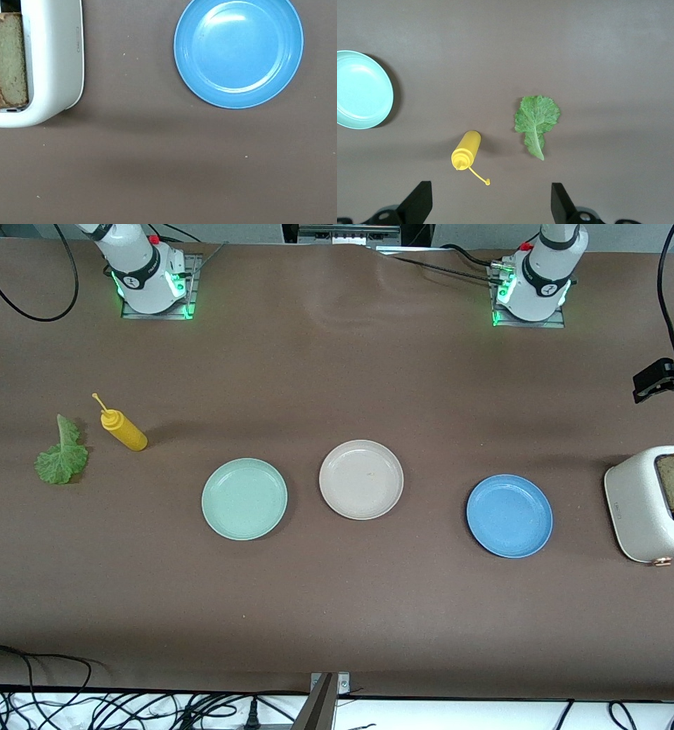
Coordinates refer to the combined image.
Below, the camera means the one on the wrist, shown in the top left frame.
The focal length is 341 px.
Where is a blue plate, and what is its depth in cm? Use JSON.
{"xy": [238, 43], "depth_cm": 53.9}
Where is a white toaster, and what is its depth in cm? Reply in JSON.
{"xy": [57, 34], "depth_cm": 43.0}
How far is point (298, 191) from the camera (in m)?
0.591
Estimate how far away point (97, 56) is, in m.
0.563
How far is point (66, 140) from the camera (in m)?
0.596
